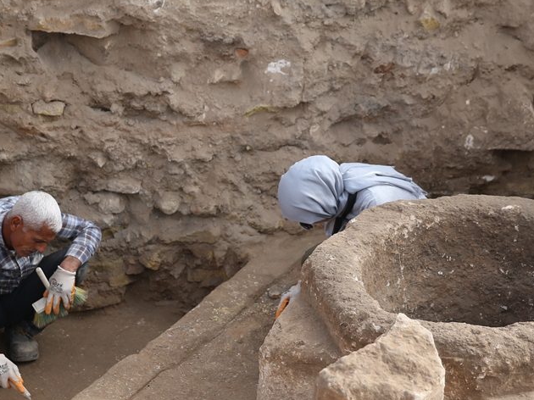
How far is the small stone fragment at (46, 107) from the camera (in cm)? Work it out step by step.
Edges: (31, 107), (65, 108)
True span ≈ 17.2 cm
Apparent span = √((65 - 31)² + (108 - 107)²) = 34 px
Focal length ≈ 1040 px
Distance = focal length · true span / apparent span = 1040 · 17.2 / 34 = 526.1 cm
